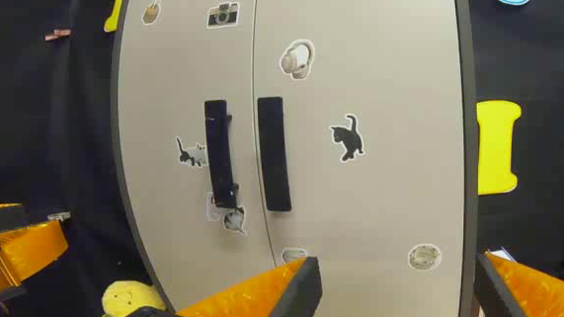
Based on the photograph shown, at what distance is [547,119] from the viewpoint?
2.174ft

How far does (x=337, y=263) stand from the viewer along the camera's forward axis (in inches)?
15.83

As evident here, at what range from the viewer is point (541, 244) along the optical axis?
2.474 feet

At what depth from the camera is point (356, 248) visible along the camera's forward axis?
388mm

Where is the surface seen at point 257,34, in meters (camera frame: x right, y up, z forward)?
(-0.040, 0.170, 0.369)

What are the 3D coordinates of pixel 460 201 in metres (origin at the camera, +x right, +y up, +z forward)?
(0.206, -0.065, 0.329)

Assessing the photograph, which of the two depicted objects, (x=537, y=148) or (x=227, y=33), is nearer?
(x=227, y=33)

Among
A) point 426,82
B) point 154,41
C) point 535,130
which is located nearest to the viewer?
point 426,82

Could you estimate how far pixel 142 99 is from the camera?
45.2 cm

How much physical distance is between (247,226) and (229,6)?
332 millimetres

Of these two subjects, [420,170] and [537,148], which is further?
[537,148]

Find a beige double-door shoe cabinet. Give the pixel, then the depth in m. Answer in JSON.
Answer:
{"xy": [344, 51], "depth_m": 0.338}

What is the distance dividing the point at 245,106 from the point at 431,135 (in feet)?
0.748

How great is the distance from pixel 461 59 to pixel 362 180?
199mm

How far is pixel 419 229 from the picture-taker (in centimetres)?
35.4

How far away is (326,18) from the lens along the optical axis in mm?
337

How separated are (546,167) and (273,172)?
0.846 metres

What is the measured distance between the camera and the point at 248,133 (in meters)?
0.398
